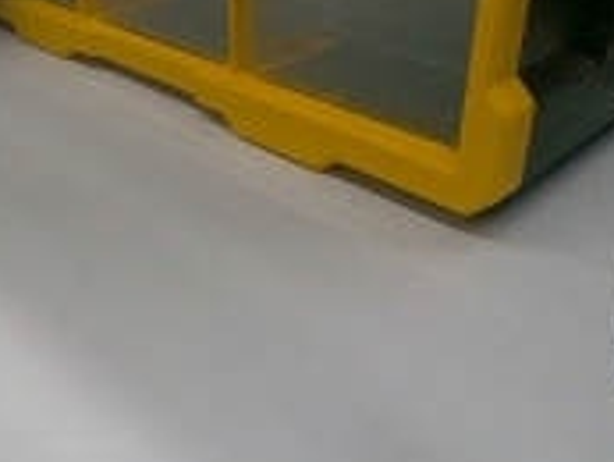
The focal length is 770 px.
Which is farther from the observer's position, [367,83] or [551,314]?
[367,83]

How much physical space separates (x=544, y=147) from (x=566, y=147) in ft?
0.064

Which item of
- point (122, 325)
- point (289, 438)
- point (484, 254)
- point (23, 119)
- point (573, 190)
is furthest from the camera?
point (23, 119)

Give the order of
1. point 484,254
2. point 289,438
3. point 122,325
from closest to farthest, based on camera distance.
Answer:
point 289,438 → point 122,325 → point 484,254

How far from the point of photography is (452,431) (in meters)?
0.214

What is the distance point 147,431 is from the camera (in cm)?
20.5

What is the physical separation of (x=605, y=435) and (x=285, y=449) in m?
0.083

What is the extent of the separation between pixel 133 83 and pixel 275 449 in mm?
251

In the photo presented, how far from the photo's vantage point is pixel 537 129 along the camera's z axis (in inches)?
10.91

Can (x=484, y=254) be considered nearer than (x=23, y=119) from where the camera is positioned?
Yes

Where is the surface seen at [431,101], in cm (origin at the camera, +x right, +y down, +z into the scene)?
(4.4, -4.8, 28.9)

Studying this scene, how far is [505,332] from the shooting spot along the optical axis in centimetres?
24.8

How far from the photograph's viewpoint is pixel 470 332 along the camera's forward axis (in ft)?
0.813

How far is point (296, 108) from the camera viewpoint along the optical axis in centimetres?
31.8

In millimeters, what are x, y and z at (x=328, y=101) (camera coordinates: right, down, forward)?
(8, -54, 321)

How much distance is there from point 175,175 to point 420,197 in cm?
9.9

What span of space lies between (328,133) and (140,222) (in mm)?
83

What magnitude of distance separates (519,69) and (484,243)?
0.204ft

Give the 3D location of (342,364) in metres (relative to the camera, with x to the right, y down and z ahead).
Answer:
(0.009, 0.038, 0.232)

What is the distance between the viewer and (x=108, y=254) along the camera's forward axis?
270 mm

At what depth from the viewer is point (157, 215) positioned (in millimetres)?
292

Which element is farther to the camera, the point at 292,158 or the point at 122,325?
the point at 292,158

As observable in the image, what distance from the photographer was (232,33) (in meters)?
0.335
